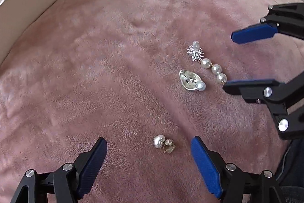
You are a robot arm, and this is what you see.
The pearl near 189,80 width? Roughly is fine.
Width-wise, the pearl near 189,80 comes in at 2 centimetres.
How far away from the viewer does the small pearl-and-gold earring near 163,144 sit? Roughly is fine.
The distance between the lens and the small pearl-and-gold earring near 163,144 is 13 centimetres.
